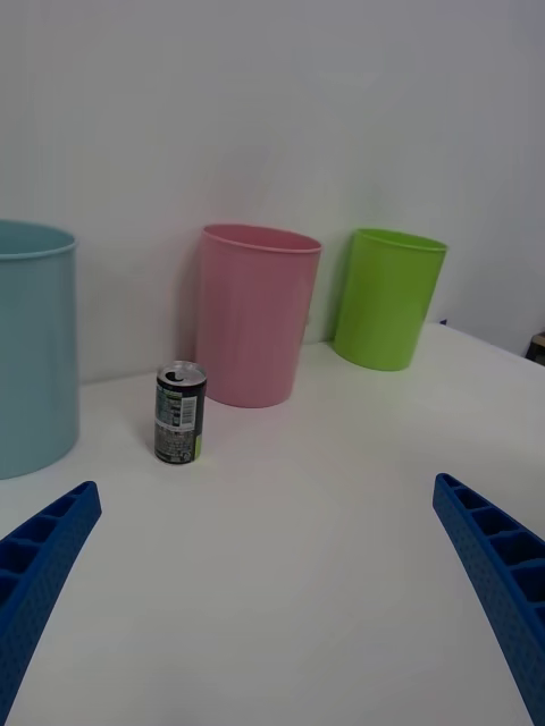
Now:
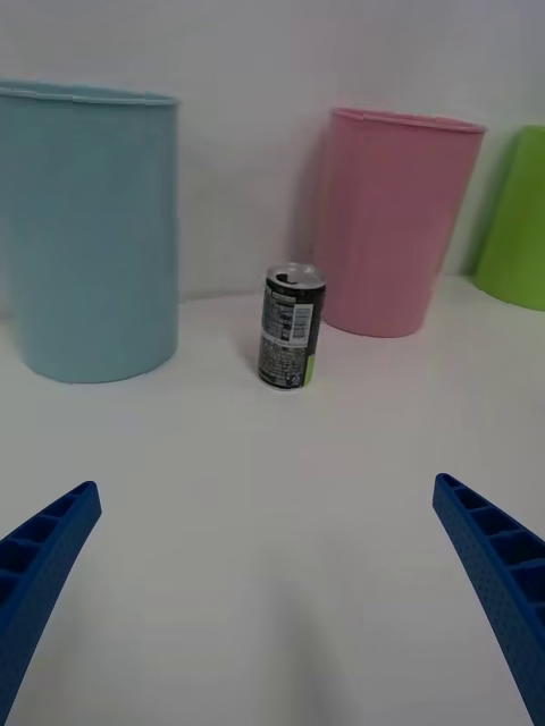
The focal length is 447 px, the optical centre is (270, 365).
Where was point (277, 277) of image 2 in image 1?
[166, 376]
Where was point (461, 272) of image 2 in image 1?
[322, 339]
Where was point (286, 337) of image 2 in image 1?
[177, 423]
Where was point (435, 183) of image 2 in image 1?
[287, 289]
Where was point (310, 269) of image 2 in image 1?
[193, 366]
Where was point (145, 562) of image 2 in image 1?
[72, 636]
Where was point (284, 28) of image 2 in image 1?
[159, 167]
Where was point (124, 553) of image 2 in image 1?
[52, 632]
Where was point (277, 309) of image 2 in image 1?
[168, 402]
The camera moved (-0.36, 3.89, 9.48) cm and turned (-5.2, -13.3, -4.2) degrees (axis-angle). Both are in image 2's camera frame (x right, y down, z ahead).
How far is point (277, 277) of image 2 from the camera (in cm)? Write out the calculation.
Same point in image 1: (166, 376)
Lens distortion: small
With the camera's turn undone = (166, 376) rotated by (5.2, 13.3, 4.2) degrees = (272, 332)
Parallax in y = 332 - 277 = 55 px
Pixels from centre = 332 - 365 = -33 px
Depth = (focal length · move down - pixels from centre · move ahead) / parallax = (447 · 3.89 - (-33) · 9.48) / 55 = (1738.83 - (-312.84)) / 55 = 2051.67 / 55 = 37.3 cm
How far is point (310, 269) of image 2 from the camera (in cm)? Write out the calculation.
Same point in image 1: (193, 366)
Lens distortion: small
With the camera's turn undone = (193, 366) rotated by (5.2, 13.3, 4.2) degrees = (299, 324)
Parallax in y = 324 - 269 = 55 px
Pixels from centre = 324 - 365 = -41 px
Depth = (focal length · move down - pixels from centre · move ahead) / parallax = (447 · 3.89 - (-41) · 9.48) / 55 = (1738.83 - (-388.68)) / 55 = 2127.51 / 55 = 38.7 cm
